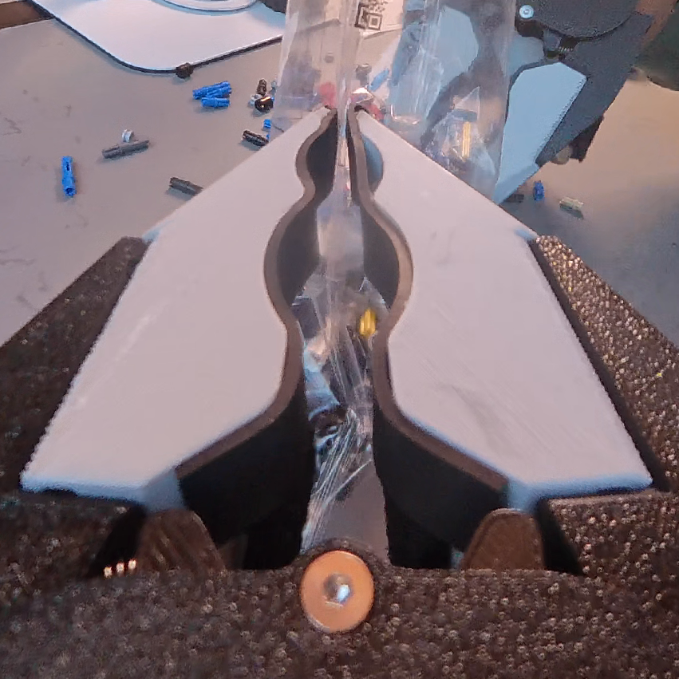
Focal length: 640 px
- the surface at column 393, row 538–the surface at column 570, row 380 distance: 15.1 centimeters
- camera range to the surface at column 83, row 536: 6.6 centimeters
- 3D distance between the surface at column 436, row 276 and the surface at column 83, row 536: 5.2 centimeters
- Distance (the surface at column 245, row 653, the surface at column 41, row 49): 39.9 centimeters
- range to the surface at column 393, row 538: 21.9 centimeters
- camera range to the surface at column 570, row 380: 7.8 centimeters
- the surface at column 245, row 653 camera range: 5.6 centimeters
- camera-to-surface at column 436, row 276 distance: 9.0 centimeters
